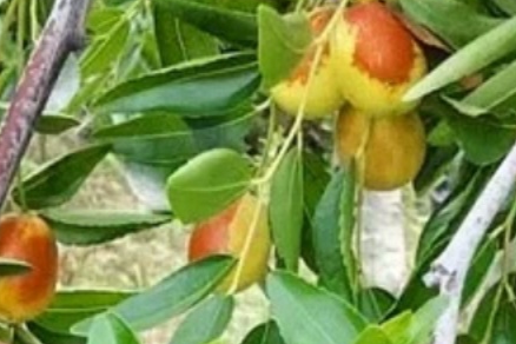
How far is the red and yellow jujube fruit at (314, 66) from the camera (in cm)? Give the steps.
Edges: (336, 11), (285, 113)
True span ≈ 4.1 cm
Span in the image = √((336 − 285)² + (113 − 11)²) = 114 px
Focal length ≈ 1680 px
Distance from the camera = focal length × true span ÷ span in the image = 1680 × 4.1 ÷ 114 = 60.4 cm
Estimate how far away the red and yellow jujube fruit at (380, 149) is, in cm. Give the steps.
Edges: (335, 147), (426, 147)
True span ≈ 3.4 cm
Span in the image = 426 − 335 = 91 px
Distance from the camera = focal length × true span ÷ span in the image = 1680 × 3.4 ÷ 91 = 62.8 cm
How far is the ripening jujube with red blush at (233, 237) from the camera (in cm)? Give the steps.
Edges: (241, 196), (241, 291)
True span ≈ 3.5 cm
Span in the image = 291 − 196 = 95 px
Distance from the camera = focal length × true span ÷ span in the image = 1680 × 3.5 ÷ 95 = 61.9 cm
